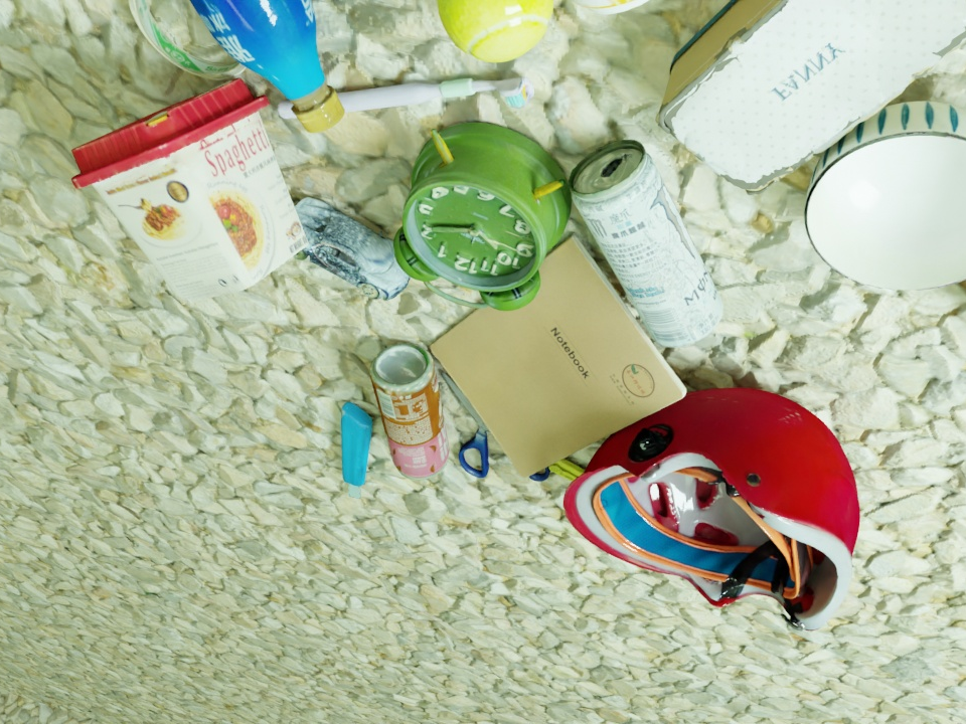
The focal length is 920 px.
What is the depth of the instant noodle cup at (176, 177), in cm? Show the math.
Opposite edges: (73, 184), (267, 101)
Real size: about 14.8 cm
Size in the image = sqrt((267 - 73)^2 + (184 - 101)^2) = 211 px
Distance from the camera = focal length * real size / size in the image = 920 * 14.8 / 211 = 64.5 cm
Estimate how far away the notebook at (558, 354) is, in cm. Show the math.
Opposite edges: (551, 251), (664, 408)
Real size: about 15.8 cm
Size in the image = sqrt((664 - 551)^2 + (408 - 251)^2) = 193 px
Distance from the camera = focal length * real size / size in the image = 920 * 15.8 / 193 = 75.3 cm
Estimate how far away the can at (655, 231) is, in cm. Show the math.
Opposite edges: (596, 150), (696, 341)
Real size: about 14.8 cm
Size in the image = sqrt((696 - 596)^2 + (341 - 150)^2) = 216 px
Distance from the camera = focal length * real size / size in the image = 920 * 14.8 / 216 = 63.0 cm
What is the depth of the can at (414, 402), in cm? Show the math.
Opposite edges: (395, 344), (432, 475)
Real size: about 12.7 cm
Size in the image = sqrt((432 - 395)^2 + (475 - 344)^2) = 136 px
Distance from the camera = focal length * real size / size in the image = 920 * 12.7 / 136 = 85.9 cm
